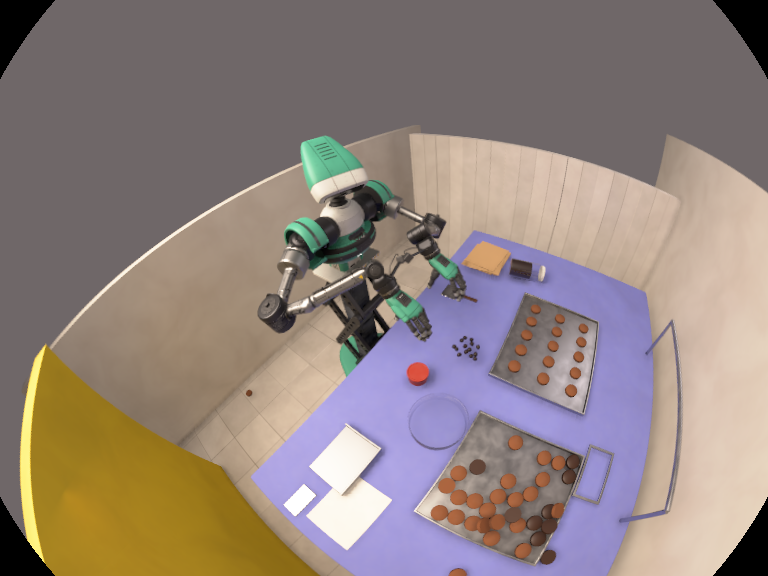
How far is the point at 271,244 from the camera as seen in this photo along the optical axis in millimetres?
1814

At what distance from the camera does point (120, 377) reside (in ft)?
3.371

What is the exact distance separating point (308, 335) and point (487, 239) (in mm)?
1720

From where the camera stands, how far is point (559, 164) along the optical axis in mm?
1563

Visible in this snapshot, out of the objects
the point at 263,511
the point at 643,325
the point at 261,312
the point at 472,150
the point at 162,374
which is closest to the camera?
the point at 261,312

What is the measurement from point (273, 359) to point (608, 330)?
2.492 m

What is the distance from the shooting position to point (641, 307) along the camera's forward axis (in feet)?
3.681

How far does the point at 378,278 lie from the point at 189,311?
1.472 m

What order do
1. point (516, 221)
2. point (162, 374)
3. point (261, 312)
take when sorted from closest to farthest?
point (261, 312) < point (162, 374) < point (516, 221)

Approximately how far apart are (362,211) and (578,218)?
5.986ft

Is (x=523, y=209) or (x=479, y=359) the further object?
(x=523, y=209)

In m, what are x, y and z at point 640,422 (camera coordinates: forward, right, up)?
(0.671, 1.166, -0.611)

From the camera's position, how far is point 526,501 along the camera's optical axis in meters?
0.617

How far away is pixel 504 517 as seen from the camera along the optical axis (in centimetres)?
59.4

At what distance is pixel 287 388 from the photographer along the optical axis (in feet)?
6.256

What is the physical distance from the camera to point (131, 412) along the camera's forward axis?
3.618ft

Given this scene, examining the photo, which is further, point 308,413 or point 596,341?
point 308,413

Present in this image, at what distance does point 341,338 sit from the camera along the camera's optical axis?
1549mm

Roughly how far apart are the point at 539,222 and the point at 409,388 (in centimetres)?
183.9

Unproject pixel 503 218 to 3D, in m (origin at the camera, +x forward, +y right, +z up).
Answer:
(2.188, 1.094, 0.636)

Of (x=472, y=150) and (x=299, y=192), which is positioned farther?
(x=472, y=150)

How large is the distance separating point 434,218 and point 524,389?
82.2cm

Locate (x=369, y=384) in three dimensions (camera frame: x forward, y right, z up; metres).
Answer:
(1.096, -0.063, -0.421)
